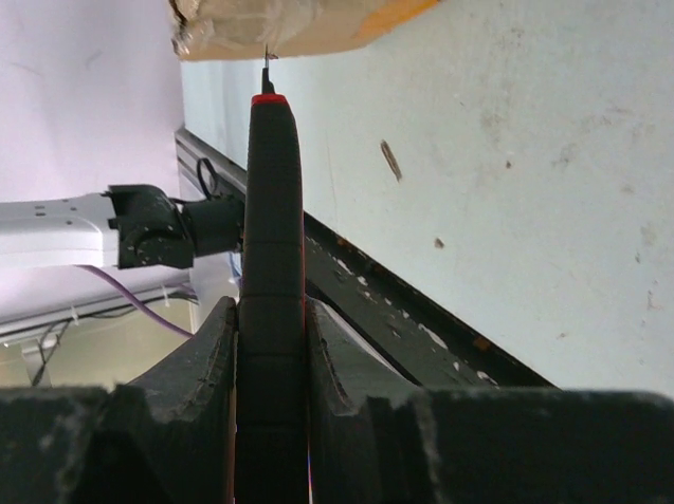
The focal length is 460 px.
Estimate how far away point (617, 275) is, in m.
0.173
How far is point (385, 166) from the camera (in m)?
0.287
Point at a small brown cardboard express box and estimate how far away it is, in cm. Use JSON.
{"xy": [225, 29], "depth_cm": 20.3}
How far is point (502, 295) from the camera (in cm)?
22.4
